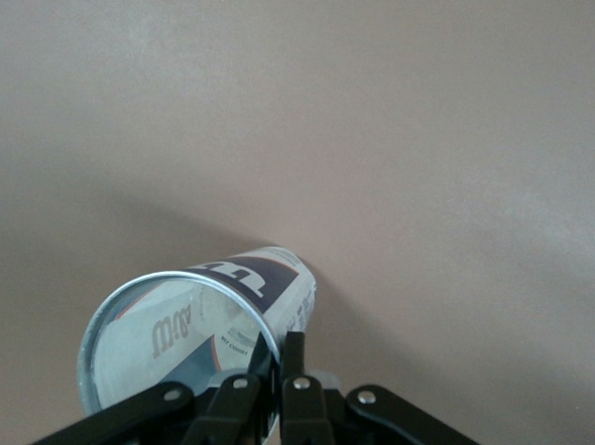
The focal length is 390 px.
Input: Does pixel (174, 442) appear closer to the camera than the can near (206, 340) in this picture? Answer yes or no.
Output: Yes
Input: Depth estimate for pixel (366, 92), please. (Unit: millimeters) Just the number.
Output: 326
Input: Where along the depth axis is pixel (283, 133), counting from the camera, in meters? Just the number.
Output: 0.336
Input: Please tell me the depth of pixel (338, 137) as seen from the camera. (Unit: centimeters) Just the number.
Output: 33.0
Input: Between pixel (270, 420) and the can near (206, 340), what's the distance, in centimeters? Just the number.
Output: 9.3
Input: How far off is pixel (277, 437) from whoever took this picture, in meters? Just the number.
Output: 0.290
